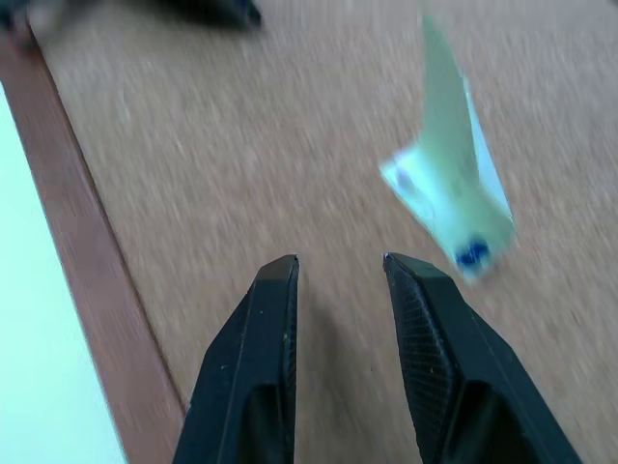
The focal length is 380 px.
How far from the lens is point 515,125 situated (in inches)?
6.07

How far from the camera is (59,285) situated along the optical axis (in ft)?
0.418

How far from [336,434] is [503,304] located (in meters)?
0.067

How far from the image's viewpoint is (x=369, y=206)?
0.448 ft

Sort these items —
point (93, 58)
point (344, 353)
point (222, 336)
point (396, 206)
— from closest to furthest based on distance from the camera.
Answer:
1. point (222, 336)
2. point (344, 353)
3. point (396, 206)
4. point (93, 58)

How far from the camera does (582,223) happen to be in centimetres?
13.6

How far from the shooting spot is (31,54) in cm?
16.4

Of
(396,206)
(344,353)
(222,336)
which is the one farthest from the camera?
(396,206)

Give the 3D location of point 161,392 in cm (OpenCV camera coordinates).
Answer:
(-4.2, 4.7, 11.0)

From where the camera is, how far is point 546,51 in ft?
0.569

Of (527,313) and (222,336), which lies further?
(527,313)

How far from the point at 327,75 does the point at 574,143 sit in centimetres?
10.4

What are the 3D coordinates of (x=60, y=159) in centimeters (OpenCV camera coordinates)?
(-9.2, -2.7, 14.1)

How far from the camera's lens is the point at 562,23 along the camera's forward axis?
18.2 cm

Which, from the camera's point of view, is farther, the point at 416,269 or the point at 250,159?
the point at 250,159

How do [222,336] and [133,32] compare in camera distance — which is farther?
[133,32]

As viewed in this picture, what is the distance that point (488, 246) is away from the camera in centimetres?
13.1

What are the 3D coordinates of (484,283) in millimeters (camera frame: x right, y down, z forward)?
(60, 17, 125)

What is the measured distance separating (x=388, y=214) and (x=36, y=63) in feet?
0.535

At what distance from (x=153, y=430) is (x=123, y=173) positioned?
89 mm

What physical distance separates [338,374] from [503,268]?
0.067 metres

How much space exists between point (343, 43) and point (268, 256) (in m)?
0.108

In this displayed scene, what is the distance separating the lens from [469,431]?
0.061 m
